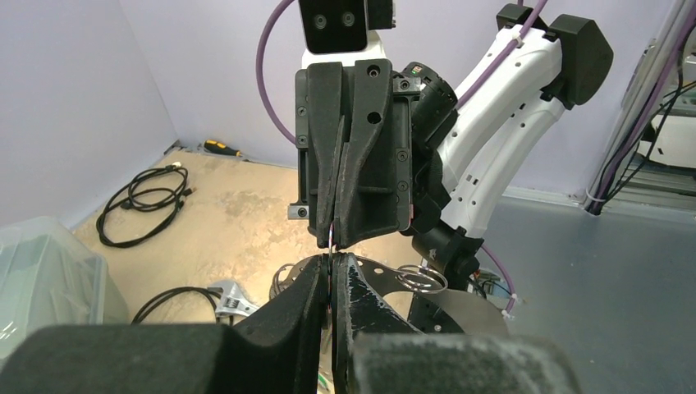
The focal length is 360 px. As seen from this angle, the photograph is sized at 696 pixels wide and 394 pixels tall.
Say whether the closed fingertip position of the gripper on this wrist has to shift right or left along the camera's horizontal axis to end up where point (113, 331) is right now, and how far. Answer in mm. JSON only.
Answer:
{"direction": "left", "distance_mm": 17}

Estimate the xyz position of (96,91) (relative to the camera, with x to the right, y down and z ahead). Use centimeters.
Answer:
(-55.8, -23.3, 76.4)

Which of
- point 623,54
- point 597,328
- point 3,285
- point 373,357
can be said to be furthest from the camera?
point 623,54

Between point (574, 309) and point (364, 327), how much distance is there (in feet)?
1.910

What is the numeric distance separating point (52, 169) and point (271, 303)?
852mm

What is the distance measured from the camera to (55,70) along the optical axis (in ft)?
2.238

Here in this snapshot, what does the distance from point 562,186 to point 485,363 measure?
799mm

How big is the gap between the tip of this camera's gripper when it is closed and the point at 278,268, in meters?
0.511

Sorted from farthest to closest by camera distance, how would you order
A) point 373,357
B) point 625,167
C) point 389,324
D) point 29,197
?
point 29,197 → point 625,167 → point 389,324 → point 373,357

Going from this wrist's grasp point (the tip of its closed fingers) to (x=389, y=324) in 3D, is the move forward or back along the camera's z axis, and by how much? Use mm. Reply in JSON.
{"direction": "back", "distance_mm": 69}

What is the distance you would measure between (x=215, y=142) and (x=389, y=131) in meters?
0.857

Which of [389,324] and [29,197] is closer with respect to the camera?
[389,324]

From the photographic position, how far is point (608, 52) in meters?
0.373

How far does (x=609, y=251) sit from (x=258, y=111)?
2.544 feet

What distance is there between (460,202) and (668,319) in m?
0.369

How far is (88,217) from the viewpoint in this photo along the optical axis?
0.773m

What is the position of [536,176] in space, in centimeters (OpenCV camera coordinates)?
(37.7, -4.4, 72.1)

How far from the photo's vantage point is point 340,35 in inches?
8.97

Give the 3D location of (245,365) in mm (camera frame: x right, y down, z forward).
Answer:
(-13, 20, 43)

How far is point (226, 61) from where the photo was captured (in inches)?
31.16

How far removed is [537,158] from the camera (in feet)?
2.283

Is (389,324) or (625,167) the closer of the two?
(389,324)

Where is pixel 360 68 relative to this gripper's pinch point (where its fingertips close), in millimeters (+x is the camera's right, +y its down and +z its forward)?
(12, -99, 54)

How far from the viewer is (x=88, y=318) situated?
1.428 feet

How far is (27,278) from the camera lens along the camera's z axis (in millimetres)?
377

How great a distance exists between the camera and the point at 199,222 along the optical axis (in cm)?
73.2

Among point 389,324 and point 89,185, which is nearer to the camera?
point 389,324
